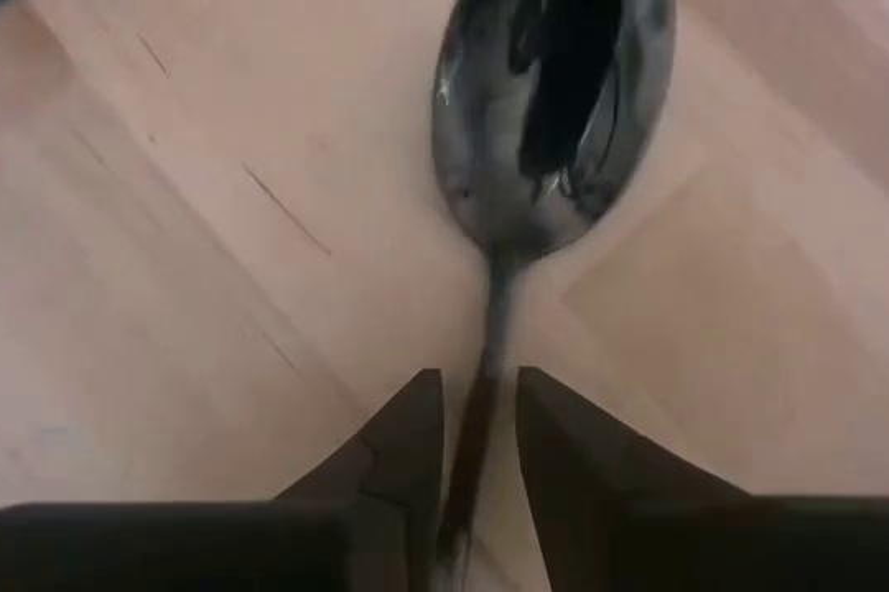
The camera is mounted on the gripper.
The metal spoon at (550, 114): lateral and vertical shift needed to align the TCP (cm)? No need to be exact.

The move is 1cm to the right and 5cm up.

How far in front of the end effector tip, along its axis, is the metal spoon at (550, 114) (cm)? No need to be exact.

Roughly 1cm.

